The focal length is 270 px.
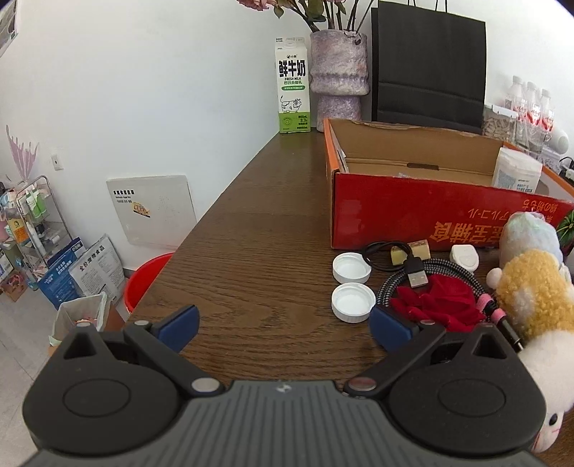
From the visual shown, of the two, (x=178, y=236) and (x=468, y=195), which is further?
(x=178, y=236)

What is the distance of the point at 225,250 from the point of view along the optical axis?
24.0 centimetres

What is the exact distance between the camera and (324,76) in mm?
477

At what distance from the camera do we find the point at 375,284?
0.193 metres

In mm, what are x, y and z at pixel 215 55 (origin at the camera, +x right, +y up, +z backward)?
(-188, 503, -587)

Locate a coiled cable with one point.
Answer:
(423, 272)

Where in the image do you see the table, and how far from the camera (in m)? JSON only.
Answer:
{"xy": [251, 233], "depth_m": 0.259}

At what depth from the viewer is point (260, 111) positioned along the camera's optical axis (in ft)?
2.181

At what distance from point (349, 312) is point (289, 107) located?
1.707ft

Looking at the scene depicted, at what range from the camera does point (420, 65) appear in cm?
42.0

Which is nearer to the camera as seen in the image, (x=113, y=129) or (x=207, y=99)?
(x=207, y=99)

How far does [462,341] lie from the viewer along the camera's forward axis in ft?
0.253

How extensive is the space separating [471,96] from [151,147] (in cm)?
94.0

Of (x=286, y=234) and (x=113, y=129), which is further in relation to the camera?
(x=113, y=129)

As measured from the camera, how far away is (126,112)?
0.730m

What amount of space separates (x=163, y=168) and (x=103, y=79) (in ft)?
1.412

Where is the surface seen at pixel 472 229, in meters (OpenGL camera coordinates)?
(0.165, 0.010, -0.194)

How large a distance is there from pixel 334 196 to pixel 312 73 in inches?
17.53

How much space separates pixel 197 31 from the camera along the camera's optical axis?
545 millimetres
